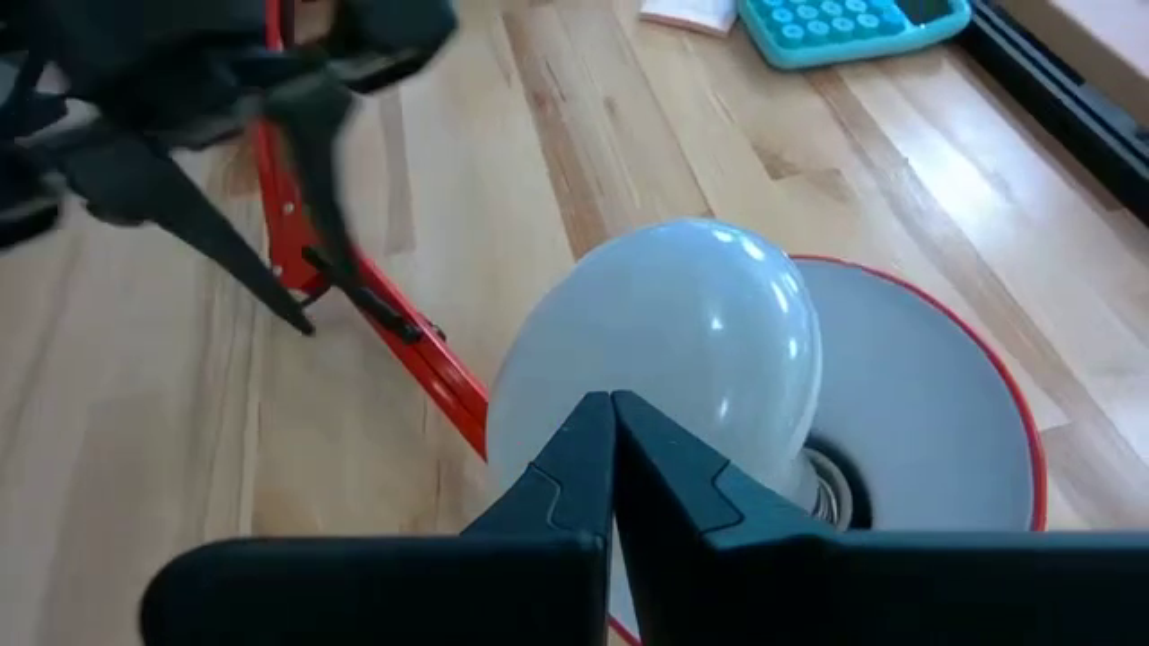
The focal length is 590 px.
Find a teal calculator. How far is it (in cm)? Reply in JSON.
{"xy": [808, 33], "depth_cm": 41.8}
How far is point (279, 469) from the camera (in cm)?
28.7
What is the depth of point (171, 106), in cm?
18.4
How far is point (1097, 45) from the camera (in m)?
0.43
